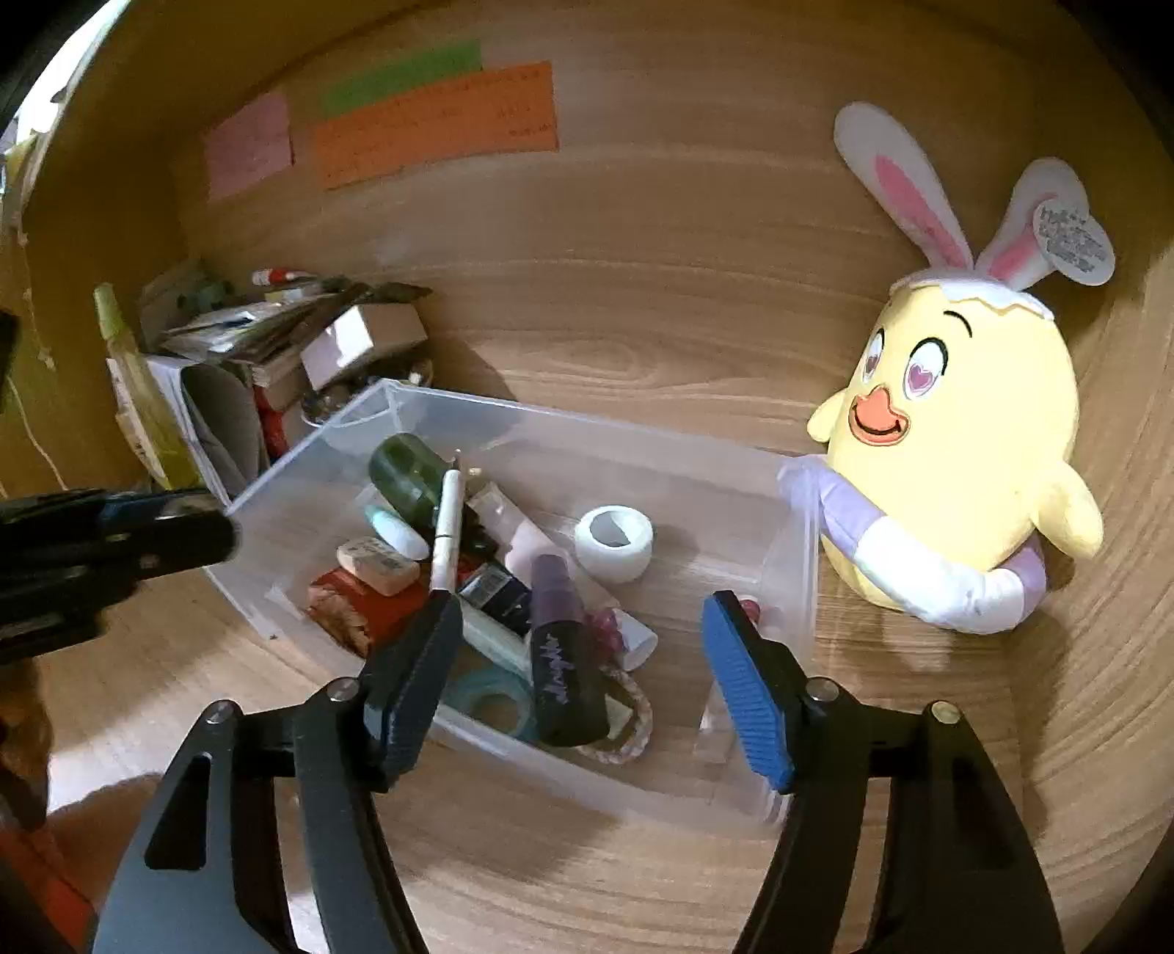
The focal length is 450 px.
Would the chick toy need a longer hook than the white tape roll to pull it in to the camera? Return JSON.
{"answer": "no"}

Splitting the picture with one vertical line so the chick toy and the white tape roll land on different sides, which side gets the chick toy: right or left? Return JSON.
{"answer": "right"}

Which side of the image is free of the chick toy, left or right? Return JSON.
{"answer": "left"}

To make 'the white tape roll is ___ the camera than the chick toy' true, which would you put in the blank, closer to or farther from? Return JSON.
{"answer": "farther from"}

